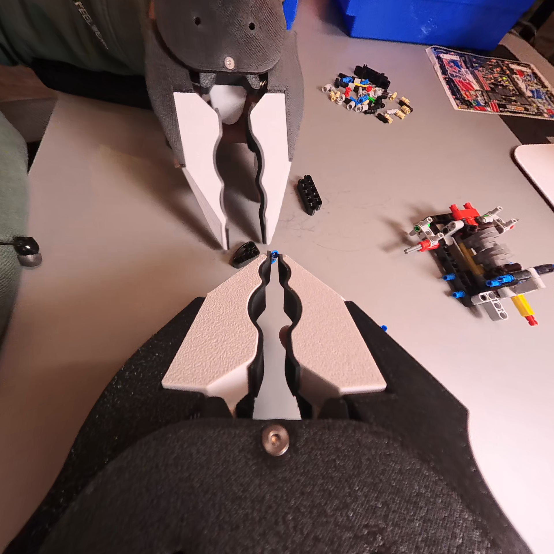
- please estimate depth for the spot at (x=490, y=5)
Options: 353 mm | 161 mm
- 353 mm
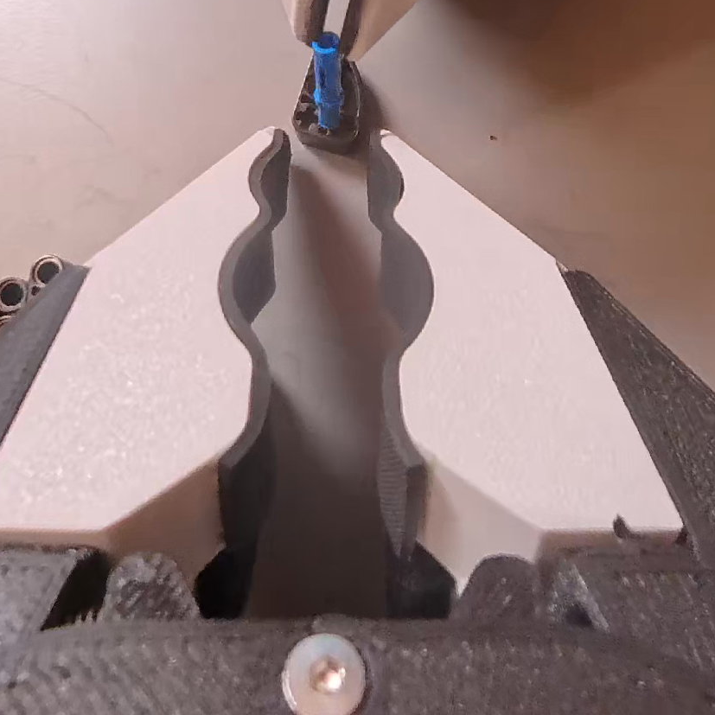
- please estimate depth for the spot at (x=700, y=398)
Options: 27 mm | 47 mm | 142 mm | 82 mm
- 82 mm
